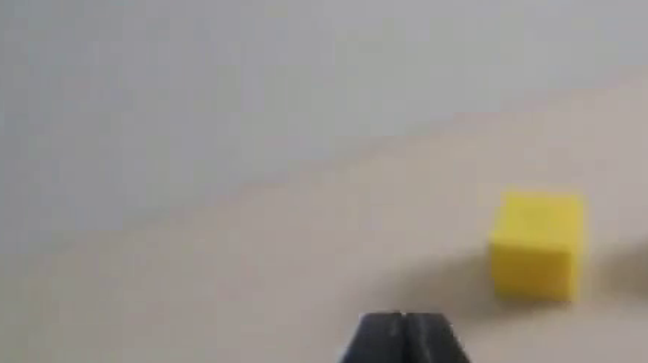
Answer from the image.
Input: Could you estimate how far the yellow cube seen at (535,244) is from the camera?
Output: 50.0 cm
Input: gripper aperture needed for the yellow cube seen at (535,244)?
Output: 6.3 cm
